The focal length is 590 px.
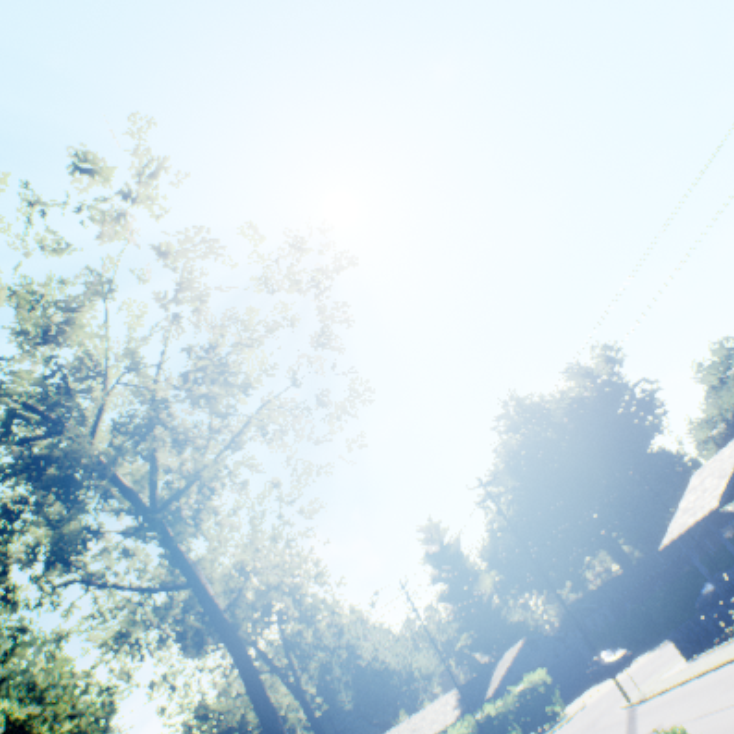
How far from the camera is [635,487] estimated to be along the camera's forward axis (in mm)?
73159

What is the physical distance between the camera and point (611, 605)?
194 feet

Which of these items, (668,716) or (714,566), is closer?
(668,716)

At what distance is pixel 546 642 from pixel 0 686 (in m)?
49.6

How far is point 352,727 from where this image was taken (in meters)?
78.5

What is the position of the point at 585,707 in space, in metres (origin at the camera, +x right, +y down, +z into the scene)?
(13.30, 20.59, 34.38)

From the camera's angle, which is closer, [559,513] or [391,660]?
[559,513]

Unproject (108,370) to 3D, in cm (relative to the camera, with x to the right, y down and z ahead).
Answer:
(-776, 16, 1871)

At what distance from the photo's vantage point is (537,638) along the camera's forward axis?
5063 centimetres

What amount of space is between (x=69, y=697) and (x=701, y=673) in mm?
58185

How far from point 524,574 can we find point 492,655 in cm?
1200

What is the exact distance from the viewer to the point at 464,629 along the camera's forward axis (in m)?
68.8

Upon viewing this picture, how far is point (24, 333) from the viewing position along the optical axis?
17.8 metres

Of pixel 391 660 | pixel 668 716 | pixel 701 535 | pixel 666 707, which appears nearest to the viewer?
pixel 668 716

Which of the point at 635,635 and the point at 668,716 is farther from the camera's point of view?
the point at 635,635

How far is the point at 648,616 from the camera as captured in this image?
161 feet

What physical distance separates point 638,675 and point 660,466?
39811mm

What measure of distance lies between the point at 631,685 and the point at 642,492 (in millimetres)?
47424

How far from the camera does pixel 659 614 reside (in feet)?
145

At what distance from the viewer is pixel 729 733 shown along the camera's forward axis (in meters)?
12.3

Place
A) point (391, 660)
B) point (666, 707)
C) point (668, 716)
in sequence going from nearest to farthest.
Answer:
point (668, 716) < point (666, 707) < point (391, 660)

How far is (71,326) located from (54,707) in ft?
181

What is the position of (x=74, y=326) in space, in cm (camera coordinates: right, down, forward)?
(-807, -110, 1733)
